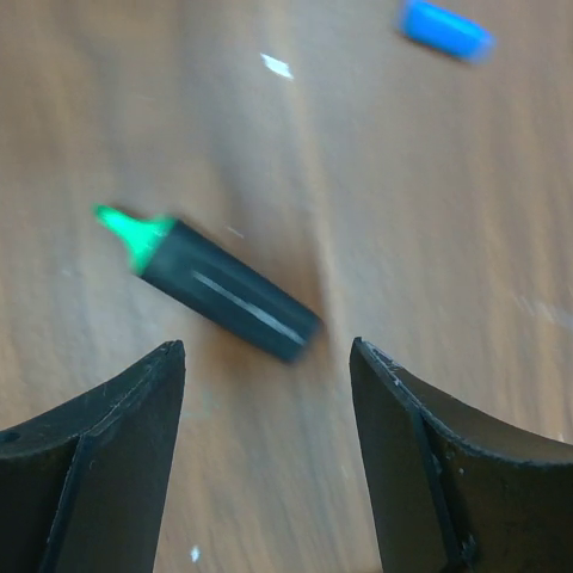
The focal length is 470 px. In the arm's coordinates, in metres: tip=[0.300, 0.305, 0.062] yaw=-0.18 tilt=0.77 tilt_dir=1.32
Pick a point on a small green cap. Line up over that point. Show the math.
Small green cap: pixel (142, 238)
Where the gripper would land: (260, 329)
Error right in the picture ≈ -0.044 m
Error up in the picture ≈ 0.036 m
Picture right, in the arm's axes = (cos(yaw), sin(yaw)) = (cos(-0.18), sin(-0.18)) = (0.984, -0.179)
Picture up, in the arm's axes = (-sin(yaw), cos(yaw)) = (0.179, 0.984)
Move = error right * picture right + error up * picture up = -0.044 * (0.984, -0.179) + 0.036 * (0.179, 0.984) = (-0.037, 0.043) m
Goal = tip + move = (0.300, 0.305) + (-0.037, 0.043) = (0.263, 0.348) m
Distance to move = sqrt((-0.037)^2 + 0.043^2) = 0.057 m
Lined up to begin with (within 0.02 m)? 0.057 >= 0.02, so no
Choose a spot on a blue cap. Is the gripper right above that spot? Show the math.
Blue cap: pixel (433, 26)
Where the gripper would land: (260, 329)
Error right in the picture ≈ 0.067 m
Error up in the picture ≈ 0.115 m
Picture right, in the arm's axes = (cos(yaw), sin(yaw)) = (cos(-0.18), sin(-0.18)) = (0.984, -0.179)
Picture up, in the arm's axes = (-sin(yaw), cos(yaw)) = (0.179, 0.984)
Move = error right * picture right + error up * picture up = 0.067 * (0.984, -0.179) + 0.115 * (0.179, 0.984) = (0.087, 0.101) m
Goal = tip + move = (0.300, 0.305) + (0.087, 0.101) = (0.387, 0.406) m
Distance to move = sqrt(0.087^2 + 0.101^2) = 0.133 m
Lined up (within 0.02 m)? 0.133 >= 0.02, so no
